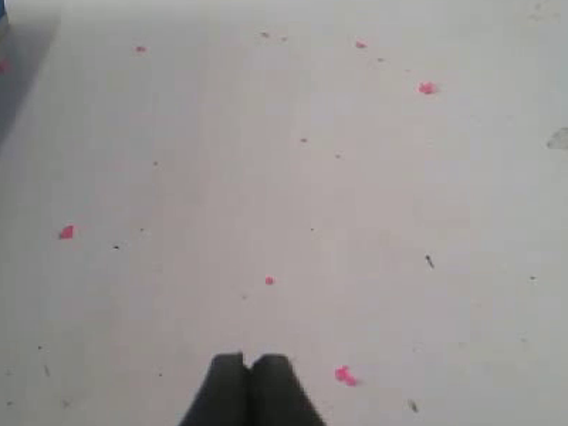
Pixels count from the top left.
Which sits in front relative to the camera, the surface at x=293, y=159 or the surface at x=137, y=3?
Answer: surface at x=293, y=159
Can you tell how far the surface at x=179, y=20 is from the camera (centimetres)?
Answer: 46.0
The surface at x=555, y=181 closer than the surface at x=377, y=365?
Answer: Nope
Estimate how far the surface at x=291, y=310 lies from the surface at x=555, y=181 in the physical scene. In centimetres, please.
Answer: 16.0
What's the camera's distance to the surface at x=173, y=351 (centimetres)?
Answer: 27.4
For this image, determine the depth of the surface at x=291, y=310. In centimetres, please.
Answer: 29.2
